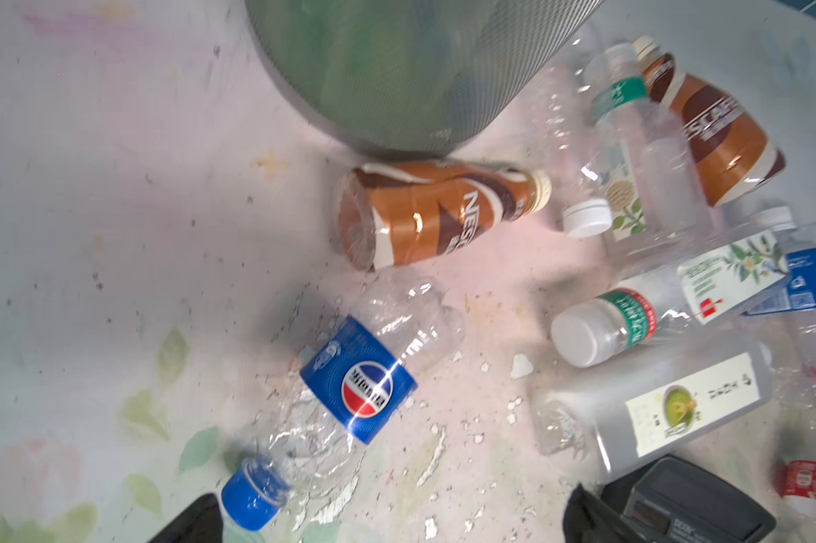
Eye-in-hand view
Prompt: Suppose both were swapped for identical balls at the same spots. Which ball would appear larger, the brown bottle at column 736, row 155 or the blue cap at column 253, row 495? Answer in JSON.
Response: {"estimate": "the blue cap"}

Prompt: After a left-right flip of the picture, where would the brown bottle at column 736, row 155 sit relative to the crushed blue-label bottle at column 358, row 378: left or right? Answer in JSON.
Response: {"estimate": "left"}

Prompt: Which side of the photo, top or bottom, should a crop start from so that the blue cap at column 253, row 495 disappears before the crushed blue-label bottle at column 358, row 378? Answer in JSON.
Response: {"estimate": "bottom"}

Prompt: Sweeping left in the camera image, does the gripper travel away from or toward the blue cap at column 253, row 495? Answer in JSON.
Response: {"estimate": "toward"}

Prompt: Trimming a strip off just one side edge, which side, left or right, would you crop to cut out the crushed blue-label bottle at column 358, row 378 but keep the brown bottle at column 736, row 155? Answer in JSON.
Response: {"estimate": "left"}

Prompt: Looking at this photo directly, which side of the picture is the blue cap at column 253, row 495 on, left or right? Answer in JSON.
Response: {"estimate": "left"}

